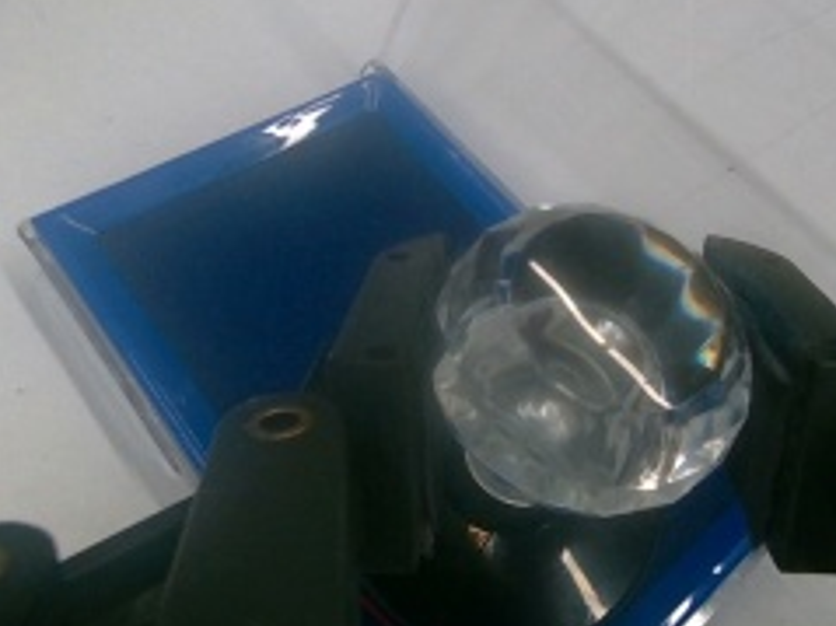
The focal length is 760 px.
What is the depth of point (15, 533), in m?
0.06
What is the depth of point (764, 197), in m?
0.21
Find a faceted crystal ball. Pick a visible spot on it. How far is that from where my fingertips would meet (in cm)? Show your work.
Where the fingertips would meet: at (572, 323), depth ~ 11.2 cm
Faceted crystal ball: at (592, 368), depth ~ 8.0 cm
Ahead = object depth - fingertip depth = 8.0 - 11.2 = -3.2 cm
Right of the fingertips ~ 0.0 cm
Down from the fingertips ~ 0.3 cm
Straight-line distance = sqrt(ahead**2 + right**2 + down**2) = sqrt((-3.2)**2 + 0.0**2 + 0.3**2) = 3.2 cm
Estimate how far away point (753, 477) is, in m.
0.09
